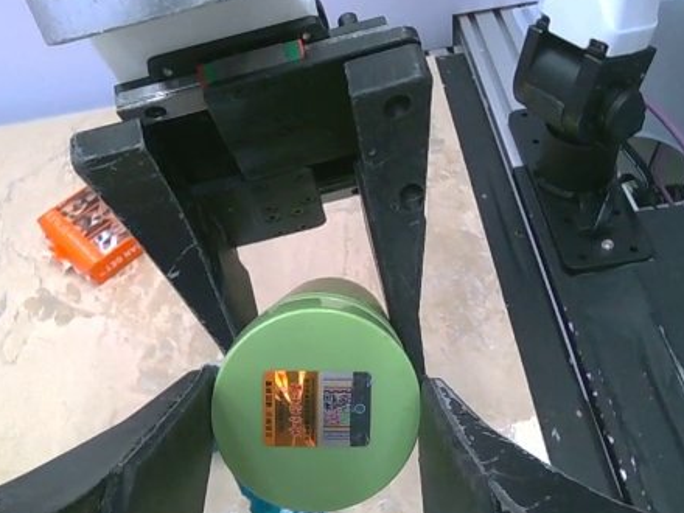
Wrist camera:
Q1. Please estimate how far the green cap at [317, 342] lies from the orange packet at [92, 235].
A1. 47.1 centimeters

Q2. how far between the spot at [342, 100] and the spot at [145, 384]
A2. 36.1 centimeters

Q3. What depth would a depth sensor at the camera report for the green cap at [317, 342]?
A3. 13.8 centimeters

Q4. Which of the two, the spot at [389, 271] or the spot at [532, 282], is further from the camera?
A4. The spot at [532, 282]

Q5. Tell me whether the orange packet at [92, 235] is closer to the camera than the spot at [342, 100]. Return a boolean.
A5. False

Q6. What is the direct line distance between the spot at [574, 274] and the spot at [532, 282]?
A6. 3.3 centimeters

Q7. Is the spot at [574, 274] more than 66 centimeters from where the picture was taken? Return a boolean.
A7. False

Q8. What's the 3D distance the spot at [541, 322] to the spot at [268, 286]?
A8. 22.5 centimeters

